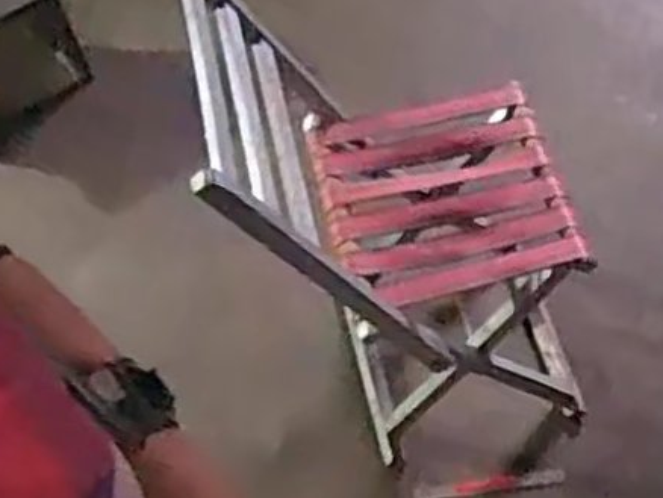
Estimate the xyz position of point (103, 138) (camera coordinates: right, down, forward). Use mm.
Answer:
(-485, -234, 2246)

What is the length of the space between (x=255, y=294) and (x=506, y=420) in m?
0.784

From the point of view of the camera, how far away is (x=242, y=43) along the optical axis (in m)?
1.280

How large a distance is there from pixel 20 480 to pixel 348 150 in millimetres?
1163

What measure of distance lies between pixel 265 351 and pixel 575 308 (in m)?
0.686

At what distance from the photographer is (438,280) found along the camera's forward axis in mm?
1329

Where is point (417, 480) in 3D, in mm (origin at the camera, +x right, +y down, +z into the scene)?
(137, 371, 1540)

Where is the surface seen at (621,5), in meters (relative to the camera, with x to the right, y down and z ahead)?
(0.663, -0.556, 2.235)

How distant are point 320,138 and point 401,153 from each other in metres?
0.120

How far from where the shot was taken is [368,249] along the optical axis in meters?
1.325

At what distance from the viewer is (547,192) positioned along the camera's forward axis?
1320 millimetres

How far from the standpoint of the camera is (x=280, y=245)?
1084 mm

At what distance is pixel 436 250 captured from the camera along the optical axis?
1315 mm

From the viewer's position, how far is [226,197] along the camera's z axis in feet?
3.251

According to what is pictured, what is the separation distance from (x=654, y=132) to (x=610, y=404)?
0.555 meters

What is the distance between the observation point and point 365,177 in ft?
4.614

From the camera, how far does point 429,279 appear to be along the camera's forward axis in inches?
52.15

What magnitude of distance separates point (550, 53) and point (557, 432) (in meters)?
1.110
